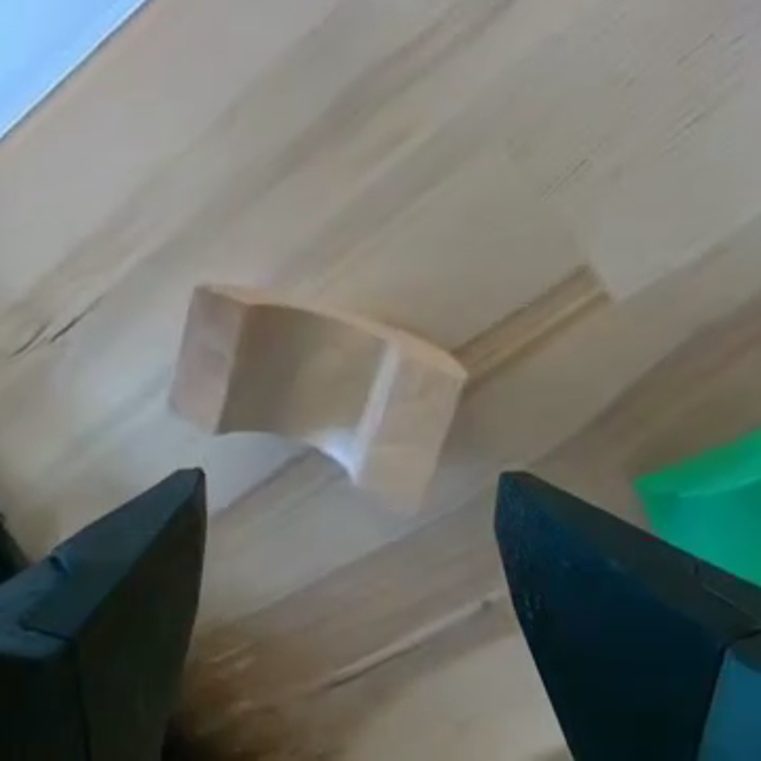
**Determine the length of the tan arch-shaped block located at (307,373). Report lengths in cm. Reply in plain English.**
At full length, the tan arch-shaped block located at (307,373) measures close to 6.1 cm.

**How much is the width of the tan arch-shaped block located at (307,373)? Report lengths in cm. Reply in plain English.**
The tan arch-shaped block located at (307,373) has a width of 3.1 cm.

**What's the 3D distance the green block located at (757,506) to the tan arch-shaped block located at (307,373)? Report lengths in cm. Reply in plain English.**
Straight-line distance, the green block located at (757,506) to the tan arch-shaped block located at (307,373): 9.5 cm.

